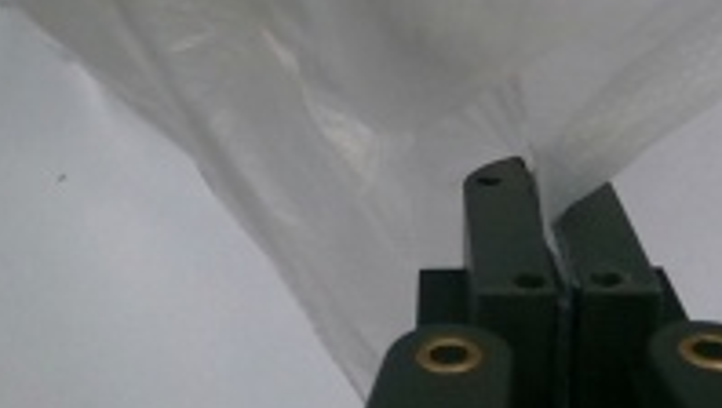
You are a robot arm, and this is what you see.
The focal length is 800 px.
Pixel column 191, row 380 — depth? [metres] That's 0.222 m.
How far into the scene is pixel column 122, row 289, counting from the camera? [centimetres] I'd say 24.1 cm.
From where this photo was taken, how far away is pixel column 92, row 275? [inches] I'd say 9.6 in.
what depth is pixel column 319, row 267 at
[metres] That's 0.225 m.
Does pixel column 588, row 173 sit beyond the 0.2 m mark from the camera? no
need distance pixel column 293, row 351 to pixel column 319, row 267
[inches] About 0.9 in apart.
